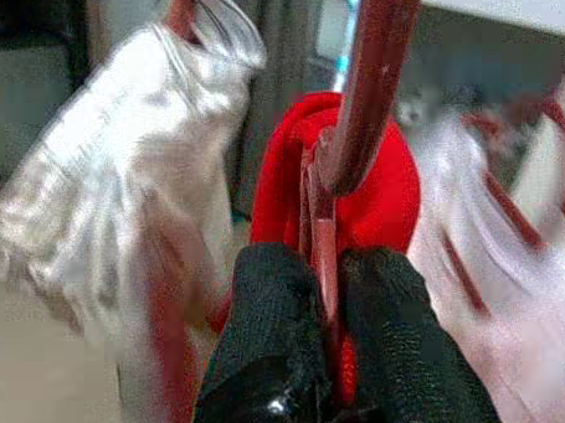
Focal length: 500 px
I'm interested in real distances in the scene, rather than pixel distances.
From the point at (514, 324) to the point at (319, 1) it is 102.7 centimetres.
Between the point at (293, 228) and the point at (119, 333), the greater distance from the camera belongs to the point at (119, 333).
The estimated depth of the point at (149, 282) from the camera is 33.0 centimetres.
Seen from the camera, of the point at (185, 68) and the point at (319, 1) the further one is the point at (319, 1).
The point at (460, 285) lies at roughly 28.1 centimetres from the camera.
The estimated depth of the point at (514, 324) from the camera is 22.9 centimetres.
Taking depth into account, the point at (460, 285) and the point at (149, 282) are 19.4 centimetres apart.
